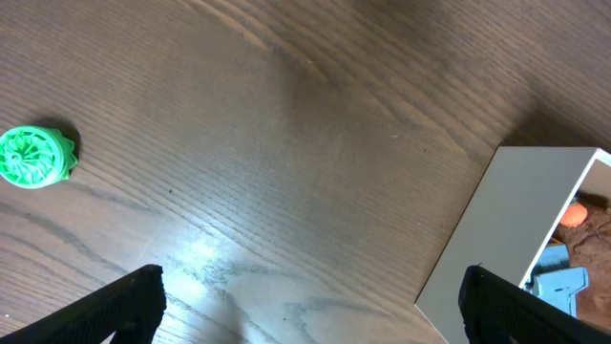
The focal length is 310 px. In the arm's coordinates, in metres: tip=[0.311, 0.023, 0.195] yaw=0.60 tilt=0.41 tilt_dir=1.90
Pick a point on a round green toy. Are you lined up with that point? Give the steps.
Round green toy: pixel (39, 161)
Where the gripper would land: (281, 194)
Error right in the picture ≈ -0.200 m
Error up in the picture ≈ 0.032 m
Picture right, in the arm's axes = (cos(yaw), sin(yaw)) = (cos(0.60), sin(0.60)) = (0.825, 0.565)
Picture up, in the arm's axes = (-sin(yaw), cos(yaw)) = (-0.565, 0.825)
Move = error right × picture right + error up × picture up = -0.200 × (0.825, 0.565) + 0.032 × (-0.565, 0.825) = (-0.183, -0.087) m
New position = tip + move = (0.311, 0.023) + (-0.183, -0.087) = (0.128, -0.064) m
Distance to move = √((-0.183)² + (-0.087)²) = 0.203 m
Lined up (within 0.02 m)? 0.203 ≥ 0.02, so no
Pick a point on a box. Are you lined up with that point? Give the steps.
Box: pixel (536, 176)
Where the gripper would land: (281, 194)
Error right in the picture ≈ 0.206 m
Error up in the picture ≈ 0.024 m
Picture right, in the arm's axes = (cos(yaw), sin(yaw)) = (cos(0.60), sin(0.60)) = (0.825, 0.565)
Picture up, in the arm's axes = (-sin(yaw), cos(yaw)) = (-0.565, 0.825)
Move = error right × picture right + error up × picture up = 0.206 × (0.825, 0.565) + 0.024 × (-0.565, 0.825) = (0.156, 0.136) m
New position = tip + move = (0.311, 0.023) + (0.156, 0.136) = (0.467, 0.159) m
Distance to move = √(0.156² + 0.136²) = 0.207 m
Lined up (within 0.02 m)? 0.207 ≥ 0.02, so no
